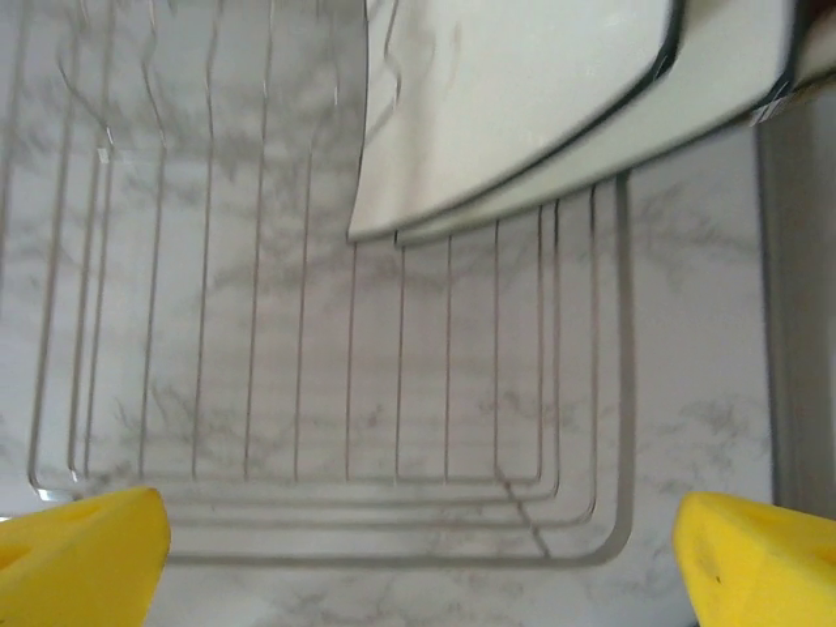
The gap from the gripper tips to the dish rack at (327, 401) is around 25 centimeters.
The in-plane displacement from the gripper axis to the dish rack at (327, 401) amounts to 6 centimeters to the left and 12 centimeters down.
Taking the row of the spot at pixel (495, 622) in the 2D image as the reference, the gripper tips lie above it.
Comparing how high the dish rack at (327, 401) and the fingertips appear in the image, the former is higher.
